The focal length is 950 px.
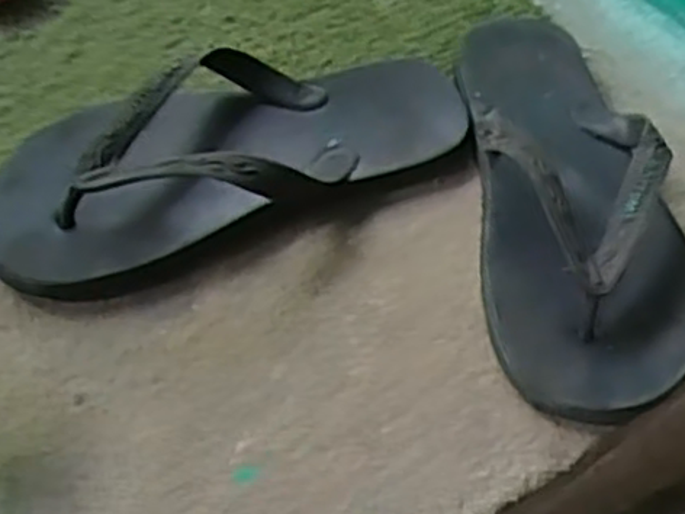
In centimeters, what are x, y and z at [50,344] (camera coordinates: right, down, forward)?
(-14.7, 4.4, 47.3)

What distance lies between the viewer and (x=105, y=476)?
430 millimetres

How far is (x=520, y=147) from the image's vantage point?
1.585ft

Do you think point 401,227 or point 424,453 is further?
point 401,227

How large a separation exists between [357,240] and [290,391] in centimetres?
10.3

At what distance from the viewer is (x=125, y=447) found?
0.438m

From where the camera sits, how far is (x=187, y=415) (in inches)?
17.80

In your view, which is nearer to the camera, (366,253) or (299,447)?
(299,447)

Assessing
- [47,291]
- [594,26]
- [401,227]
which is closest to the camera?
[47,291]

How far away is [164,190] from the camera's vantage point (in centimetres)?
51.8

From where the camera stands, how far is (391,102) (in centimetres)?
56.6

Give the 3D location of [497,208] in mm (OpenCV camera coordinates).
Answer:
(83, -26, 513)

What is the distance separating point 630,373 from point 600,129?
0.552ft

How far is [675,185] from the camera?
1.844ft

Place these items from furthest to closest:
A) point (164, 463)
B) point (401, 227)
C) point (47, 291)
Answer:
point (401, 227)
point (47, 291)
point (164, 463)

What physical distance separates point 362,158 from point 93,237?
0.156 m

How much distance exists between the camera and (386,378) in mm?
470

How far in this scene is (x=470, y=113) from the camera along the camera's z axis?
567mm

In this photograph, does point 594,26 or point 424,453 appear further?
point 594,26

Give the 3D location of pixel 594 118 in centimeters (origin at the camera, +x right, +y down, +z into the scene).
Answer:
(15.0, -8.3, 57.3)

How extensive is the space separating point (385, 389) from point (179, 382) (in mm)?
101

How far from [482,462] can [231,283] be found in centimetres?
16.1

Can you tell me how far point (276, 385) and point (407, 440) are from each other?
6.9cm
